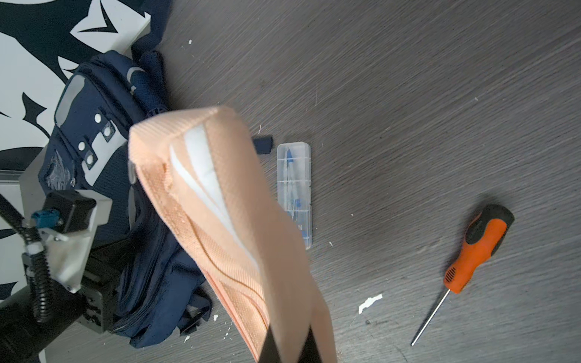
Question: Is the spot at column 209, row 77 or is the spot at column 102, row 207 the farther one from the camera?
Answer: spot at column 209, row 77

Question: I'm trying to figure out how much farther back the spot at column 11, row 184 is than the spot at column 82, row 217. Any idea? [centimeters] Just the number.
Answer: 50.8

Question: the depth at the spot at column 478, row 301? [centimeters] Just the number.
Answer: 24.0

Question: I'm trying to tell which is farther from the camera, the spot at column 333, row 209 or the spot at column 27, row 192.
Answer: spot at column 27, row 192

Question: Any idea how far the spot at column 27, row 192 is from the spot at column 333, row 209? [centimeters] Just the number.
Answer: 94.1

